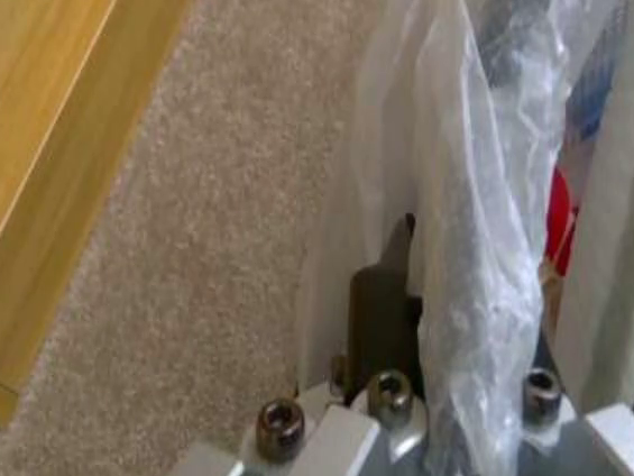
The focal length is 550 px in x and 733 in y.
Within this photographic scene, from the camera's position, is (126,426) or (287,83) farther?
(287,83)

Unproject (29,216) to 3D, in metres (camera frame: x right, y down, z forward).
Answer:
(-0.155, -0.009, 0.315)

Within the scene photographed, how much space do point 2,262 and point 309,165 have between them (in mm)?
201

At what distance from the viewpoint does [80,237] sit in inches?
14.78

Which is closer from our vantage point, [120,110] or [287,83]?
[120,110]

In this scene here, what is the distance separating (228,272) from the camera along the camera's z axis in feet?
1.27

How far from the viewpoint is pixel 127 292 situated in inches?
14.93

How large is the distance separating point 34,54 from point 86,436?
0.562ft

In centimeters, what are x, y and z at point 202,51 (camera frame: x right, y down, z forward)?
(-8.7, -10.8, 43.9)

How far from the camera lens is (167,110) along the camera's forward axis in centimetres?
42.1

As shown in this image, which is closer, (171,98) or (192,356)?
(192,356)

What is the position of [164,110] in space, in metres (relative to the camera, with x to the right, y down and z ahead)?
(-0.111, -0.070, 0.421)

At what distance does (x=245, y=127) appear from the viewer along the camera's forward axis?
422mm

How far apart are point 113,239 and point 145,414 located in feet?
0.31

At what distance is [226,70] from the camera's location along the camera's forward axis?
1.430ft

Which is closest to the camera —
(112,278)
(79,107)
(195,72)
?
(79,107)

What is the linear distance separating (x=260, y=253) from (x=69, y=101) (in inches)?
5.45

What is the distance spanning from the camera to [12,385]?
34.4cm

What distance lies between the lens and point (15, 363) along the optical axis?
0.34 metres

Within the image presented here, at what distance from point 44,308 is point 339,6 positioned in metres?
0.28

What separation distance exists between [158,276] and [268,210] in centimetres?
8.2

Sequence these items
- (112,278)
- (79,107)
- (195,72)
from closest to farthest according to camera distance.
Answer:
(79,107), (112,278), (195,72)

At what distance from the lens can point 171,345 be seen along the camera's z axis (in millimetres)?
371
